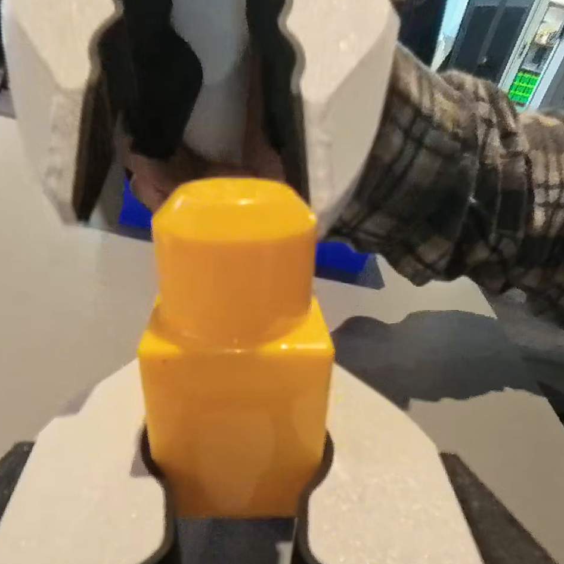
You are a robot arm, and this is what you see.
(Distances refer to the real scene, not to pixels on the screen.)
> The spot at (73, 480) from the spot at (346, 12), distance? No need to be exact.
11 cm
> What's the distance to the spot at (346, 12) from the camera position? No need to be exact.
12 cm
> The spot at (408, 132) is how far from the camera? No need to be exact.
26 cm
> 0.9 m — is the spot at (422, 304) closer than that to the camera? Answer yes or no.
Yes
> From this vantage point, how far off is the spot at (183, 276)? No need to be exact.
7 cm
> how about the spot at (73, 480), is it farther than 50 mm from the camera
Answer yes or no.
Yes
